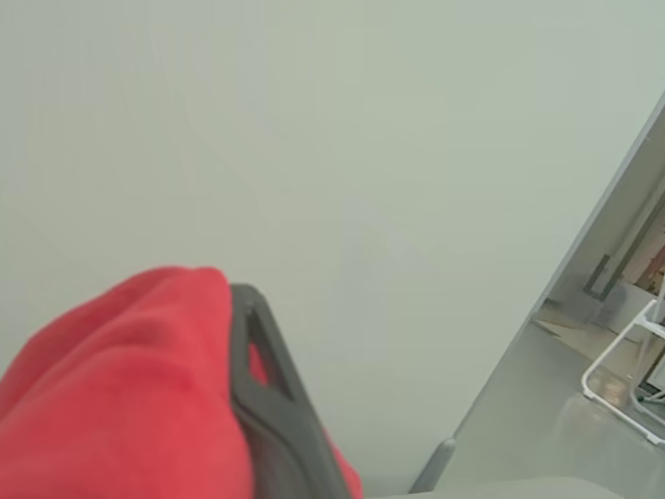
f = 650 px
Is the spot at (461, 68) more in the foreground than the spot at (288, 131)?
no
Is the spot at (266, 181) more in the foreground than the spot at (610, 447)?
yes
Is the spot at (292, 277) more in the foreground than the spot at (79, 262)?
no
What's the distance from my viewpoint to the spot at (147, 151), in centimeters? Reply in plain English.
Around 57.3 cm.
